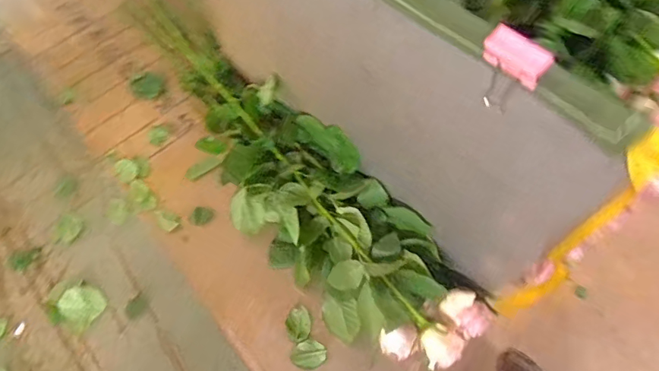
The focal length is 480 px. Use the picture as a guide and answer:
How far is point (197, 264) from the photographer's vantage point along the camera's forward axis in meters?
0.614

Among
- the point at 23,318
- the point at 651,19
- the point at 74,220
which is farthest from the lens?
the point at 74,220

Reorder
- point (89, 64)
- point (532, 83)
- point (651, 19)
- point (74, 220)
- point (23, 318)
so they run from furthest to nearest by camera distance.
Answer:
point (89, 64)
point (74, 220)
point (23, 318)
point (651, 19)
point (532, 83)

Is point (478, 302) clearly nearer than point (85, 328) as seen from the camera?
Yes

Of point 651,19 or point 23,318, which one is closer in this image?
point 651,19

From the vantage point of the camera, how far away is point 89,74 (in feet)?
2.368

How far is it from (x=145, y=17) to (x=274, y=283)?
0.484 m

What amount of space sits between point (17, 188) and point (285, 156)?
15.29 inches

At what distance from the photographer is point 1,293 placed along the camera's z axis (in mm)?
588

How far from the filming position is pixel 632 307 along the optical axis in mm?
1355

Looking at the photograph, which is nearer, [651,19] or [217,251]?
[651,19]

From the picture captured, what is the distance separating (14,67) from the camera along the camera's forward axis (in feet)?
2.409

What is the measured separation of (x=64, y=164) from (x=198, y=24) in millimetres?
306

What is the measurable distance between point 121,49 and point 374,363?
59.8 cm

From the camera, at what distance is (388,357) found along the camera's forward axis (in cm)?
56.5

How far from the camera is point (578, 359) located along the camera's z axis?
1.312m

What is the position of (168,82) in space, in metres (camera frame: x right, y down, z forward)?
(-0.251, -0.160, 0.721)

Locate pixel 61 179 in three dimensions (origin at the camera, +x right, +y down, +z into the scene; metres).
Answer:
(-0.381, -0.009, 0.658)

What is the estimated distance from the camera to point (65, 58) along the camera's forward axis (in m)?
0.737

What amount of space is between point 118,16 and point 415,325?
65.9 centimetres

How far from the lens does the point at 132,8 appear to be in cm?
76.5

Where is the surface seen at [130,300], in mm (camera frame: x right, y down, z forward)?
(-252, 145, 592)

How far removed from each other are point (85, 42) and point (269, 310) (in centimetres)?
52.5
